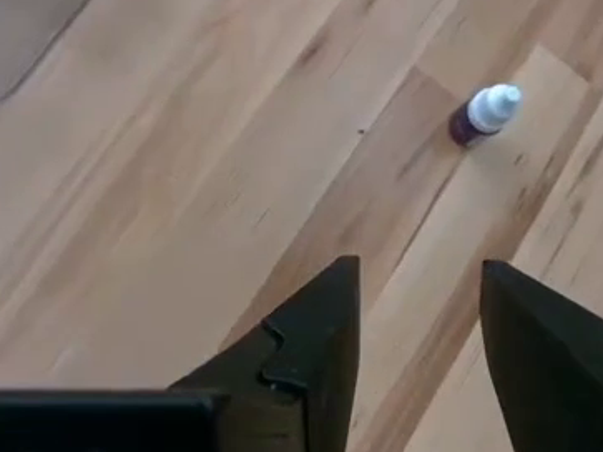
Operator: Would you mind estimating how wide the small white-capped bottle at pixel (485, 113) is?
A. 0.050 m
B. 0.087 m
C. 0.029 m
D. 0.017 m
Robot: D
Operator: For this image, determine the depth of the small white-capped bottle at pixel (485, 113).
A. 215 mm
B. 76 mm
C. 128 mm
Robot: A
